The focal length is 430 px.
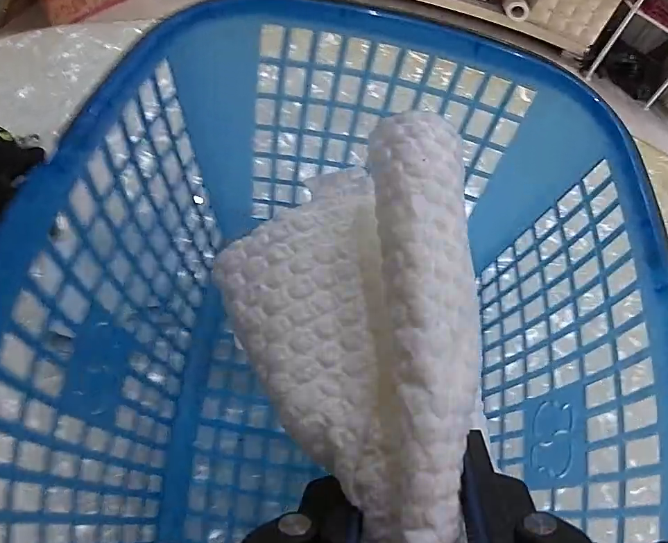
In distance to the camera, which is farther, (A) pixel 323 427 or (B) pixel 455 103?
(B) pixel 455 103

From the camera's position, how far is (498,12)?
3.949 feet

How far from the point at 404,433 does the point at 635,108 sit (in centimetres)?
172.5

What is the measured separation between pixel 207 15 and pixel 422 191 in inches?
3.88

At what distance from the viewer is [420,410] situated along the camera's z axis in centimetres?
8.2

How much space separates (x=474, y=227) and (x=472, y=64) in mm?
81

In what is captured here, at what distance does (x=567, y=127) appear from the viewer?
132 mm

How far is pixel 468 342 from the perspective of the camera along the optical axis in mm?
88

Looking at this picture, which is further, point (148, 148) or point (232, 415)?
point (232, 415)

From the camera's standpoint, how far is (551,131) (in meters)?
0.14

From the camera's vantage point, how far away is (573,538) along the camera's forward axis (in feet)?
0.20

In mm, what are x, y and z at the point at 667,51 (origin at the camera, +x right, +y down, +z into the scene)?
(1271, -989, 1167)

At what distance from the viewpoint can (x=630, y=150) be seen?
11.4cm

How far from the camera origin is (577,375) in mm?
123

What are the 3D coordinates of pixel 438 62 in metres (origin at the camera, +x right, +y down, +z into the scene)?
(0.032, -0.073, 0.131)

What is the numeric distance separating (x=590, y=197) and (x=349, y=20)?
104mm

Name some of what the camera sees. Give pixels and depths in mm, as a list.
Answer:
- basket (655, 292): 95 mm

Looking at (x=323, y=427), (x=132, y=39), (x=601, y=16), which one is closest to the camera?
(x=323, y=427)
